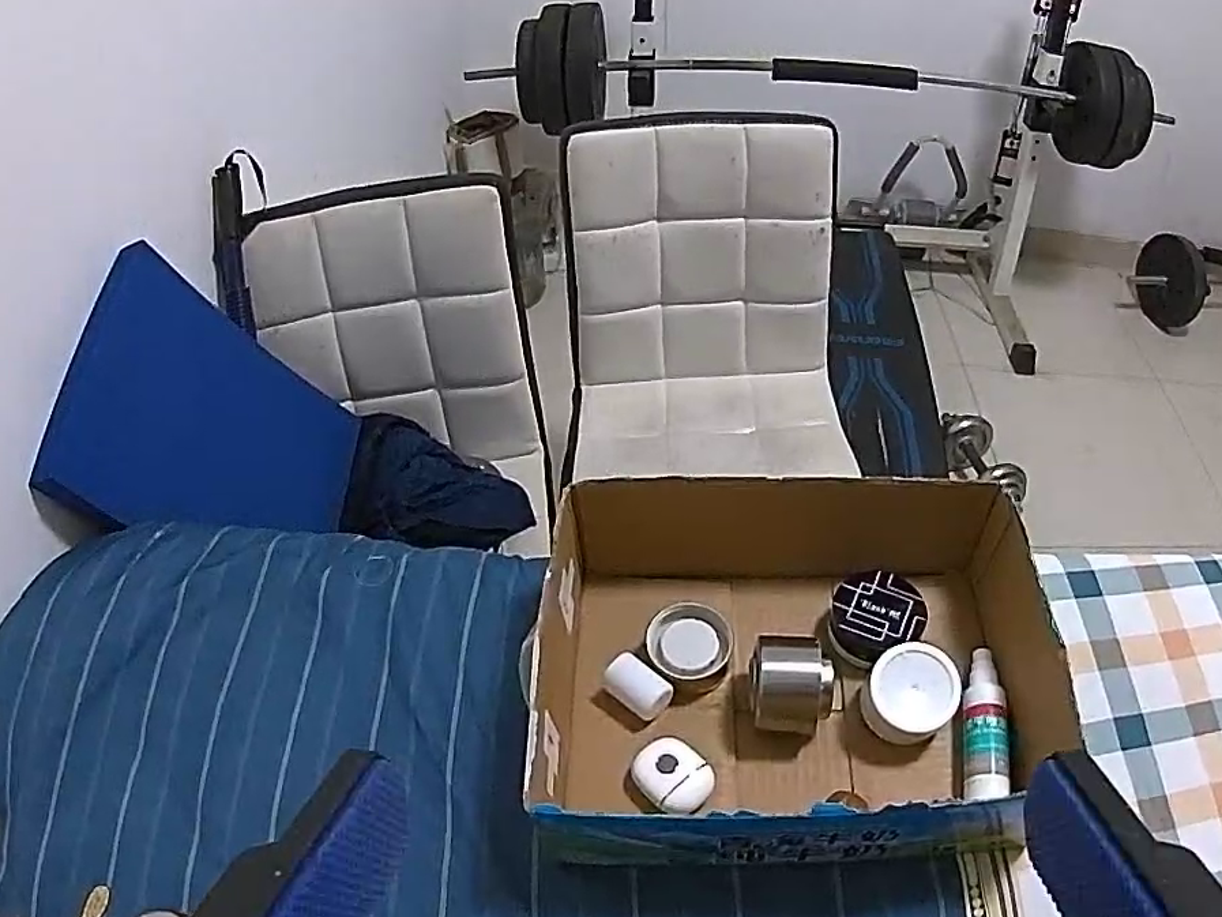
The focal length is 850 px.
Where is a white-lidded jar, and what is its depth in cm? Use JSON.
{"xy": [912, 690], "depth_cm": 54.8}
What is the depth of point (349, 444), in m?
1.01
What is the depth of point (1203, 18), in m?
1.72
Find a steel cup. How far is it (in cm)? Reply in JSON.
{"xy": [789, 683], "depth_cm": 53.6}
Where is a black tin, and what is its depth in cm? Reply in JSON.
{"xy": [878, 612], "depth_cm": 60.3}
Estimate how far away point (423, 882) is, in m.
0.49
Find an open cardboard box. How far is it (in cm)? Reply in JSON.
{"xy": [1034, 632], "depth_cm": 53.8}
